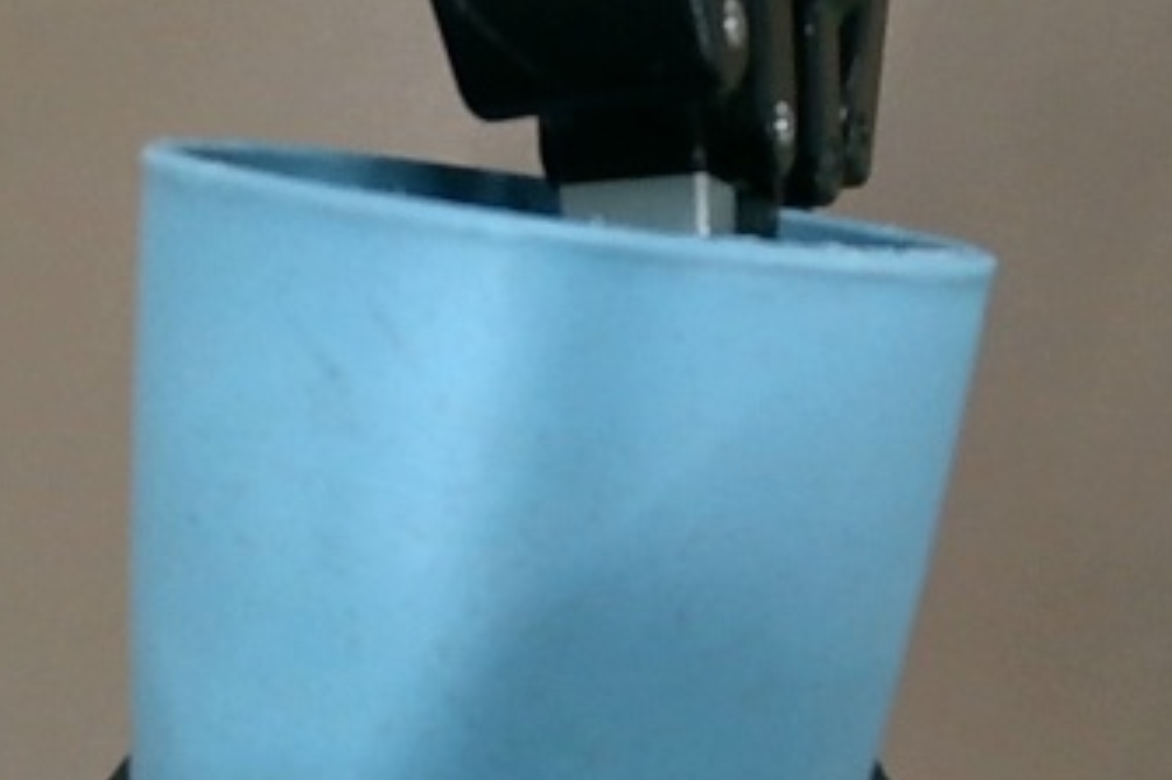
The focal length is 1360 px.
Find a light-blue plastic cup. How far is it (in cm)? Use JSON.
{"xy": [530, 526], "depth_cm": 10.0}
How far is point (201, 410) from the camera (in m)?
0.11
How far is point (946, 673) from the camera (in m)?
0.60
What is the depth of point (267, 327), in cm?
10.1
